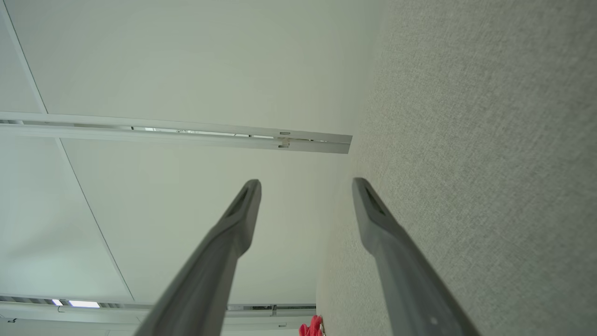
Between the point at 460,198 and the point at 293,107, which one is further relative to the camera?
the point at 293,107

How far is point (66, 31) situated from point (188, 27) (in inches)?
14.00

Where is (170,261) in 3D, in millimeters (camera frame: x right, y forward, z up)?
(-622, 1099, -460)

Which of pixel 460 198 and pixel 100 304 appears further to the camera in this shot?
pixel 100 304

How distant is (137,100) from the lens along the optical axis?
715 mm

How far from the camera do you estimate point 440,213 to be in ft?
0.609

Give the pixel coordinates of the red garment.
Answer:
(311,327)

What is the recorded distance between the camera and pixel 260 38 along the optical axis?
63.9 centimetres

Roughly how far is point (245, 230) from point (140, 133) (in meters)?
0.856

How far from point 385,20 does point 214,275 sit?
38.4 cm

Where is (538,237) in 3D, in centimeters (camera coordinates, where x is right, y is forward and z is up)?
(13.0, 11.8, -3.8)

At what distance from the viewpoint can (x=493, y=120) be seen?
145 millimetres

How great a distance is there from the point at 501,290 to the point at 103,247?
1414mm

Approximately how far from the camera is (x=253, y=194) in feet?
0.326

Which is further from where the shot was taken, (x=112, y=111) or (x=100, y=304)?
(x=100, y=304)

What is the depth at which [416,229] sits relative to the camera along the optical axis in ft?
0.704

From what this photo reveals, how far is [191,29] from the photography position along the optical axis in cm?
62.3

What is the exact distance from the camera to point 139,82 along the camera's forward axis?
27.09 inches

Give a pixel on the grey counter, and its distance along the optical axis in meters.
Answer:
[489, 140], 0.147 meters
